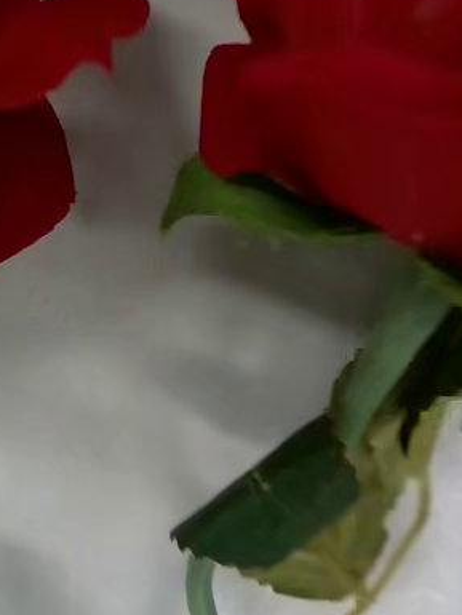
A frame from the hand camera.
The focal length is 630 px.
Find the real distance, not the image one, between the spot at pixel (270, 261) and the spot at pixel (400, 406).

Straight line: 3 cm.

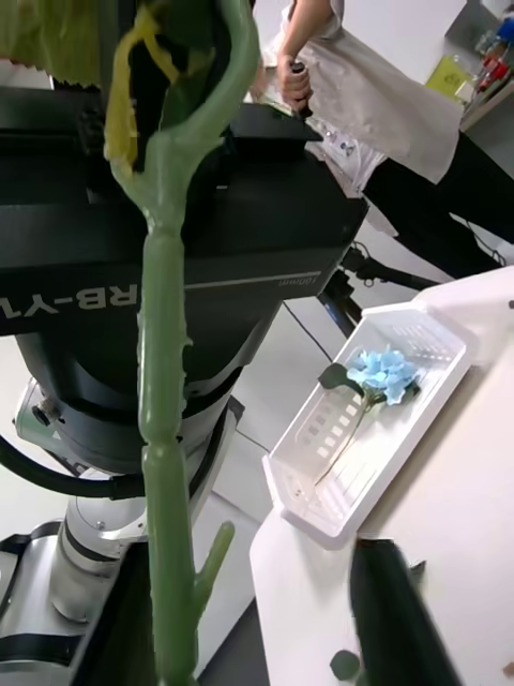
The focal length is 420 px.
Find the real distance, not the image one, between the spot at pixel (472, 211) and the spot at pixel (300, 651).

Straight line: 146 cm.

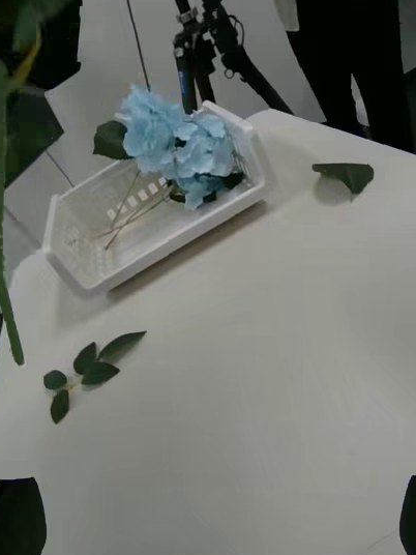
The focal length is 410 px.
Find the real distance, not the image one, between the spot at pixel (234, 225) and the spot at pixel (303, 326).

Straight line: 26 cm.

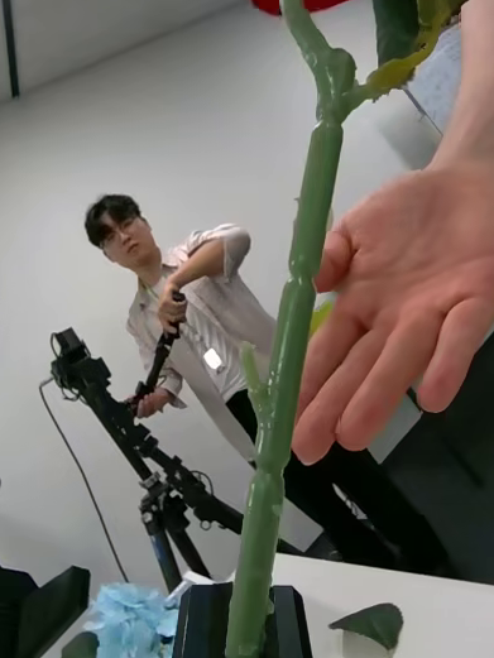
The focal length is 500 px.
Find the real distance, not the image one, between the spot at pixel (62, 375) and the spot at pixel (4, 325).

Straight line: 122 cm.

